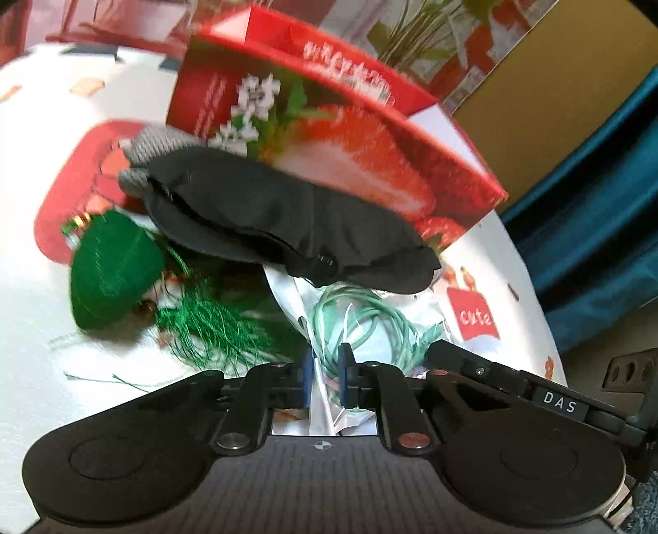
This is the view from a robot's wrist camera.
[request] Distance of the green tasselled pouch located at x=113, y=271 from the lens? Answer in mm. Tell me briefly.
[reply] Looks like 118 millimeters.
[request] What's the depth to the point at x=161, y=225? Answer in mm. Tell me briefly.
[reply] Approximately 155 millimeters.
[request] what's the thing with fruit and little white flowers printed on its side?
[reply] it's an open cardboard box.
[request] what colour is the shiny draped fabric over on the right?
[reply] dark teal blue
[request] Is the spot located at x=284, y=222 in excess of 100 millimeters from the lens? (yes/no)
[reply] Yes.
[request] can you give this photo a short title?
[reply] gripper over a cluttered tabletop
